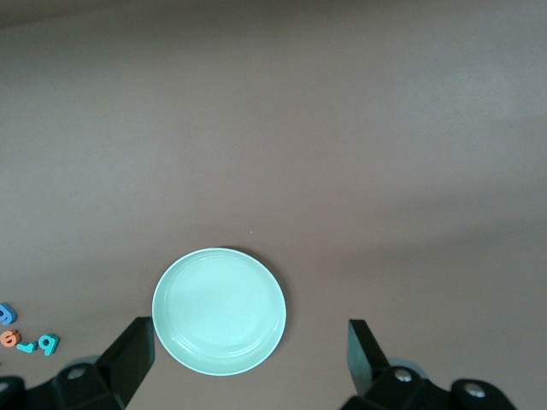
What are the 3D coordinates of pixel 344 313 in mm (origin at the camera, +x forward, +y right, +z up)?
(506, 105, -165)

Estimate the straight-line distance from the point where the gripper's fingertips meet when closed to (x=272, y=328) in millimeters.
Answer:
361

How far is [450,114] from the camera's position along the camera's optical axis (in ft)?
1.530

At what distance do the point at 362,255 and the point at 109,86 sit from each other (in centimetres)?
44.9

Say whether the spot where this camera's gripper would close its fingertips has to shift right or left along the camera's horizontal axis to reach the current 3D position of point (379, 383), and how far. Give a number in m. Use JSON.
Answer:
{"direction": "right", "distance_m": 0.043}

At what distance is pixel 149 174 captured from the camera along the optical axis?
0.493 m

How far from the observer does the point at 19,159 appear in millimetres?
497

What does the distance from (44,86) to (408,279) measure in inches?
24.12

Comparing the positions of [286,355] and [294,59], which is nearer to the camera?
[294,59]

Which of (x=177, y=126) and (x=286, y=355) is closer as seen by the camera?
(x=177, y=126)

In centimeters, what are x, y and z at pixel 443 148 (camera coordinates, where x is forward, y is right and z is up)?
(47.2, 24.1, 8.4)

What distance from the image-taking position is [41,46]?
47.7 centimetres

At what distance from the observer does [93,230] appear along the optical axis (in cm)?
50.6

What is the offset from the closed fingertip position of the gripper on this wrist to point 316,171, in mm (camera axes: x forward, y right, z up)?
(319, 71, 111)

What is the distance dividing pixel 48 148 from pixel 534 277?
75.2 cm

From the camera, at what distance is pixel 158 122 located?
48.3 cm

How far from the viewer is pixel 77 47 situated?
1.558 ft

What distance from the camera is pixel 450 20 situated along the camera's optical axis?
453 mm

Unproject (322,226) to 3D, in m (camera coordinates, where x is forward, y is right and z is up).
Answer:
(0.492, 0.070, -0.030)

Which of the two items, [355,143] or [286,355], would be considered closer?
[355,143]

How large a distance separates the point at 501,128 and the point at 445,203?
0.130 m

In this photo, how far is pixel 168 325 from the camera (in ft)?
1.661

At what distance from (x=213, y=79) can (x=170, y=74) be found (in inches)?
2.47

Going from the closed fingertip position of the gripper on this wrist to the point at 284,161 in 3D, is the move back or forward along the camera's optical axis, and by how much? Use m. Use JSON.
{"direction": "forward", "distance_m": 0.319}

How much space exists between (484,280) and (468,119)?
9.42 inches
